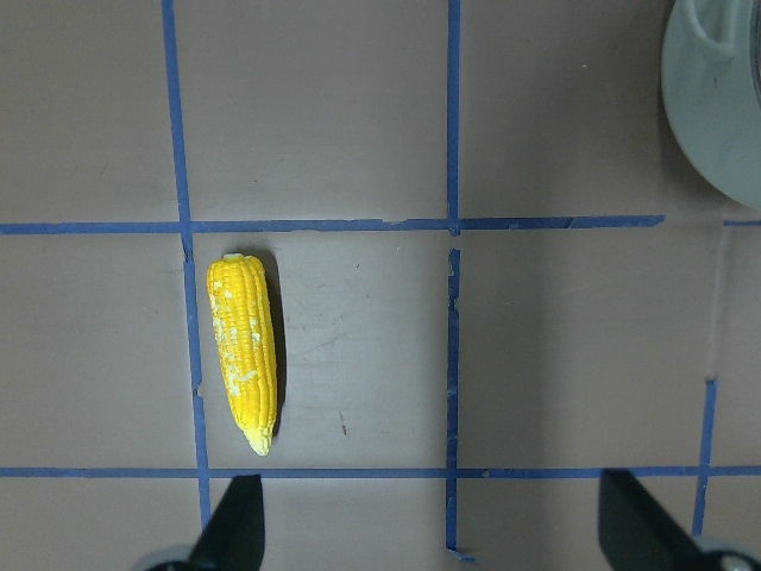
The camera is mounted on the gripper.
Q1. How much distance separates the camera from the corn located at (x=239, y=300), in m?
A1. Roughly 0.456 metres

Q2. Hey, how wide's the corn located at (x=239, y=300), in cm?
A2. Roughly 4.6 centimetres

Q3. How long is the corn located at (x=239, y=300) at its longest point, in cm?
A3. Roughly 18.4 centimetres

